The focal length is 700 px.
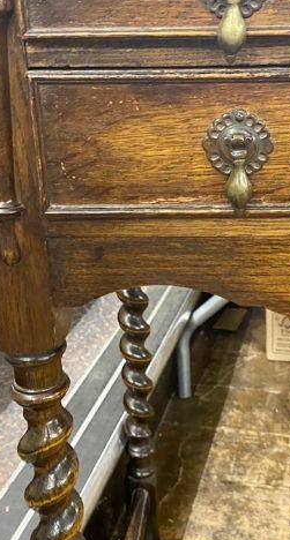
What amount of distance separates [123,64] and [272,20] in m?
0.10

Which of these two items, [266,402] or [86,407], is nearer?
[86,407]

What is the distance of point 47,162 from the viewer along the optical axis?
51 centimetres

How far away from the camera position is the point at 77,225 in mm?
528

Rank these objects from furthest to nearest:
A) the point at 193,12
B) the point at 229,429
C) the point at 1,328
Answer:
the point at 229,429 > the point at 1,328 > the point at 193,12

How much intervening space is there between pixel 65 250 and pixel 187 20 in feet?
0.63

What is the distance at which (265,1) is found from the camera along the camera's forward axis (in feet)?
1.51

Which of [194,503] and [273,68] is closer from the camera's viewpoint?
[273,68]

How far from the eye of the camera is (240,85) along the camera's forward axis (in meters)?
0.48

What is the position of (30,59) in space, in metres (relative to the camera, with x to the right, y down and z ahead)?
(-0.08, -0.15, 0.48)

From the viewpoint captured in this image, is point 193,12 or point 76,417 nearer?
point 193,12

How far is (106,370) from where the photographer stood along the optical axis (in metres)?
1.19

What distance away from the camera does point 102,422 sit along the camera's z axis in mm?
1070

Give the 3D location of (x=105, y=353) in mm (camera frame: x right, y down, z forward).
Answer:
(-70, 149, 1246)

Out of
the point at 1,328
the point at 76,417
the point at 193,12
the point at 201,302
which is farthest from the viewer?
the point at 201,302

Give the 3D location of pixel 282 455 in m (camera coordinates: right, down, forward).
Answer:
(0.26, 0.34, 1.32)

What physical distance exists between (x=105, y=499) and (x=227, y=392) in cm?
51

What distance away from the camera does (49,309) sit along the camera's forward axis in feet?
1.82

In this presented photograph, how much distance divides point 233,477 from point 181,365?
29 centimetres

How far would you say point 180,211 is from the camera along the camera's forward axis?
52 centimetres

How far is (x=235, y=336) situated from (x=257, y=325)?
8 centimetres

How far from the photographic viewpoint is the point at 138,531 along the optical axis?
99cm

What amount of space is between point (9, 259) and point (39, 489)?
20cm
